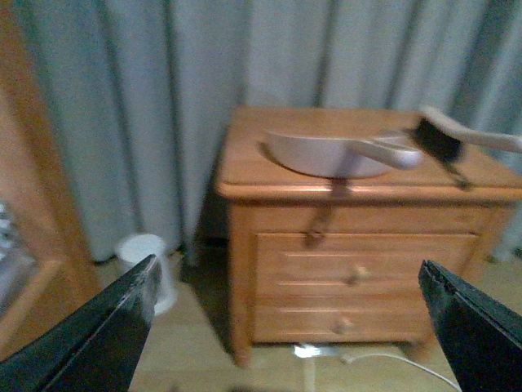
To be level with the nightstand at column 269, row 214, the gripper must still advance 339 millimetres.
